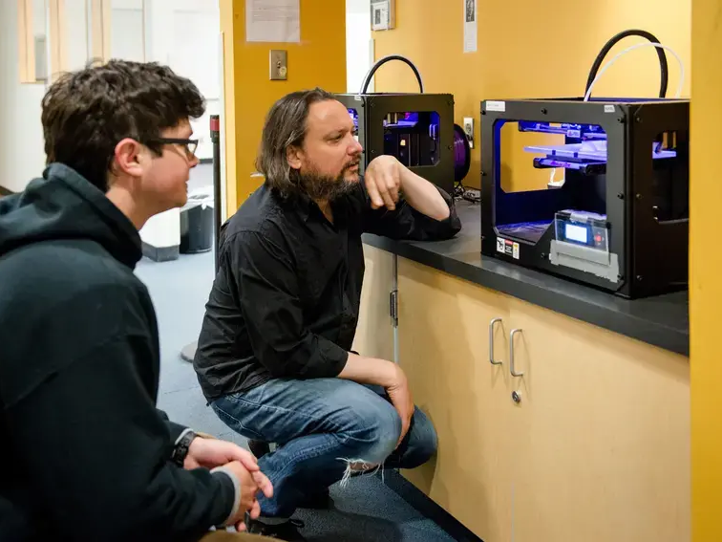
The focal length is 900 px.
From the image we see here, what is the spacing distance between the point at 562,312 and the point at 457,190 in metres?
1.40

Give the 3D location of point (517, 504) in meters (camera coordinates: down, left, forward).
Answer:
(0.53, -0.36, 2.06)

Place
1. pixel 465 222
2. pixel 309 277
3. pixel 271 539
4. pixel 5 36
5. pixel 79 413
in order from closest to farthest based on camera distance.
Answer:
pixel 79 413 → pixel 271 539 → pixel 309 277 → pixel 465 222 → pixel 5 36

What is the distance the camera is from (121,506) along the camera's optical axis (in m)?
1.12

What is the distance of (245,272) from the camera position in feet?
6.87

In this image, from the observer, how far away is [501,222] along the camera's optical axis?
2179 millimetres

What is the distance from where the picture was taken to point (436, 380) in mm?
2321

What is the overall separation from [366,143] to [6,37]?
7600 millimetres

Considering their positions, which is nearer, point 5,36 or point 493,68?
point 493,68

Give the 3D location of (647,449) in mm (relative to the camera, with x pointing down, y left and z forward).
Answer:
(324, -521, 1633)

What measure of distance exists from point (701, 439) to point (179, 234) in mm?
5057

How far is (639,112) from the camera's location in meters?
1.68

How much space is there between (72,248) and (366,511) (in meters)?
1.62

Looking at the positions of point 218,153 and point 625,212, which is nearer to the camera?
point 625,212

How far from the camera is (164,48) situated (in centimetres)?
1126

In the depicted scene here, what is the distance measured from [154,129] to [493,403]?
1.13m

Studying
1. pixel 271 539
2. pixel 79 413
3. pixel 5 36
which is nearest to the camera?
pixel 79 413

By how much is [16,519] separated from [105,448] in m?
0.16

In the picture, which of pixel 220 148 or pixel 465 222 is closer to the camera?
pixel 465 222

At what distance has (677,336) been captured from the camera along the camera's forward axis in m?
1.50

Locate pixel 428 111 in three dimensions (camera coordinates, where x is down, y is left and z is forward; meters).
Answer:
(-0.47, -0.20, 2.64)

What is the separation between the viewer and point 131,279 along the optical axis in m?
1.17

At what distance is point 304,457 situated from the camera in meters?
2.17
